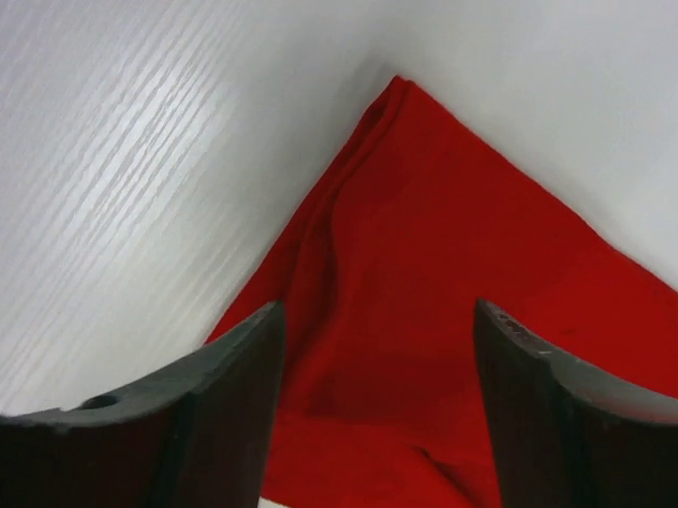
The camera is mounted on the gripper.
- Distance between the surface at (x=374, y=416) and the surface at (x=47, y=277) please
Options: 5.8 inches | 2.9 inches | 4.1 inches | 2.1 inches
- 5.8 inches
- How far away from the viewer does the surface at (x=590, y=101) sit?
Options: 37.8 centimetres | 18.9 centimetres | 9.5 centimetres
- 18.9 centimetres
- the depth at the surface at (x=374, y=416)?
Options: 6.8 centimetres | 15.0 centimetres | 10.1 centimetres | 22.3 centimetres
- 22.3 centimetres
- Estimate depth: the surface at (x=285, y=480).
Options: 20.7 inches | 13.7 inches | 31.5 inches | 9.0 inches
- 9.0 inches
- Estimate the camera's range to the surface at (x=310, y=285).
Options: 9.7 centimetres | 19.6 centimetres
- 19.6 centimetres
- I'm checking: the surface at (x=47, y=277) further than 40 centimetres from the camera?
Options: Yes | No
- No
